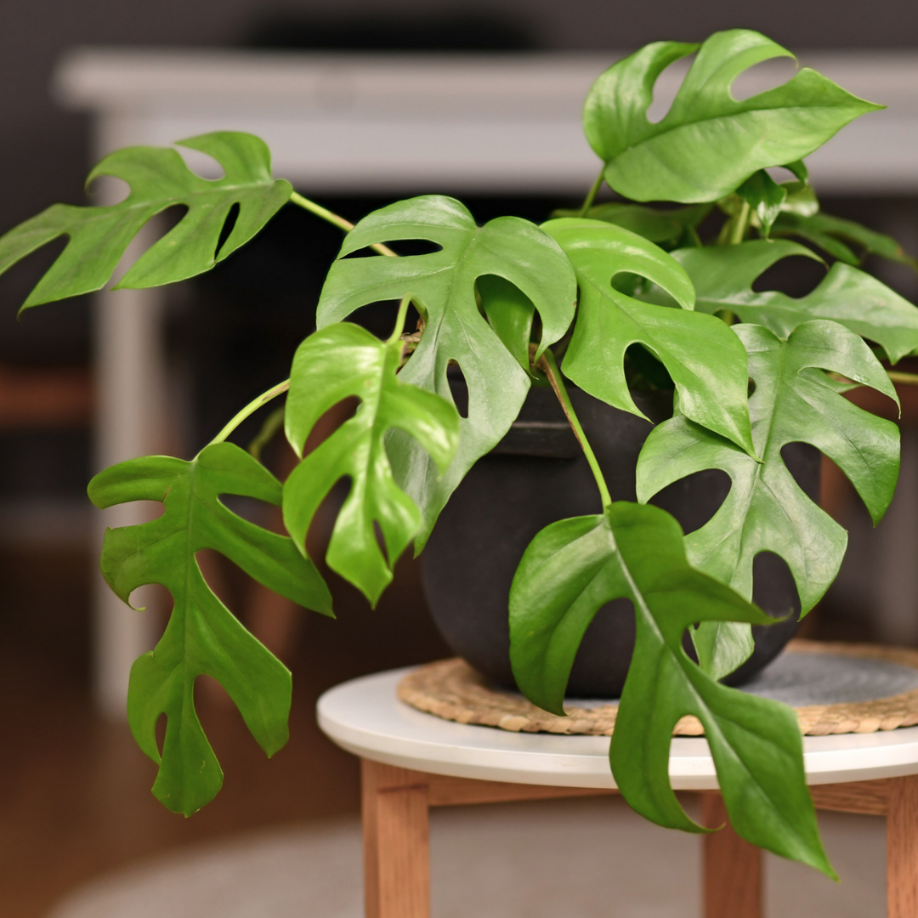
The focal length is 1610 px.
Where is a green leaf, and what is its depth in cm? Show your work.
Pixel: (199, 608)
Endpoints: (196, 456), (207, 801)
Size in pixels = sqrt((207 - 196)^2 + (801 - 456)^2) = 345 px
True size ≈ 14.5 cm
Distance from the camera = focal length * true size / size in pixels = 1610 * 14.5 / 345 = 67.7 cm
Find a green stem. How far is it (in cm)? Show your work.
Pixel: (574, 422)
Endpoints: (544, 352), (609, 504)
Size in pixels = sqrt((609 - 544)^2 + (504 - 352)^2) = 165 px
True size ≈ 7.2 cm
Distance from the camera = focal length * true size / size in pixels = 1610 * 7.2 / 165 = 70.3 cm
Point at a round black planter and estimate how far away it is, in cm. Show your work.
Pixel: (562, 493)
Endpoints: (427, 546), (815, 498)
Size in pixels = sqrt((815 - 427)^2 + (546 - 498)^2) = 391 px
True size ≈ 18.6 cm
Distance from the camera = focal length * true size / size in pixels = 1610 * 18.6 / 391 = 76.6 cm
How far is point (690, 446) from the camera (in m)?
0.68
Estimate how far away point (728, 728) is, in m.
0.61
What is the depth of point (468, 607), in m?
0.79
